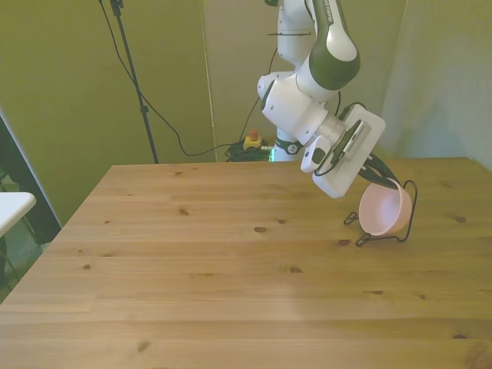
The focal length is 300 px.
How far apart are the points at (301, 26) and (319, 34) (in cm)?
17.4
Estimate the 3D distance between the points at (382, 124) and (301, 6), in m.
0.314
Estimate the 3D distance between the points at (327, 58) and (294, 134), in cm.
15.7
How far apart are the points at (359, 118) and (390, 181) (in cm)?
14.7
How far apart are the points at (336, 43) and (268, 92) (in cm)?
15.2
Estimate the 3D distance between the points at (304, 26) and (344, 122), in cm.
26.6
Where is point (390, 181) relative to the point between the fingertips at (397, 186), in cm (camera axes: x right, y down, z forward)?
-2.1, -1.1, -1.2
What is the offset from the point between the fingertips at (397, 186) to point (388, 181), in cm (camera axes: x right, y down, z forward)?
-2.4, -1.0, -1.3
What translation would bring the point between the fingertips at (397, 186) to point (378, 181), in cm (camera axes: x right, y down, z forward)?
-4.4, -1.0, -0.9
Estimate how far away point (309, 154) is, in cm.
63.6
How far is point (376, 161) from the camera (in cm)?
64.6
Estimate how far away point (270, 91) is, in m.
0.614
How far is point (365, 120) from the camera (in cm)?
64.6
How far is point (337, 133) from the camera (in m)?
0.609
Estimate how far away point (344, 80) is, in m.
0.572
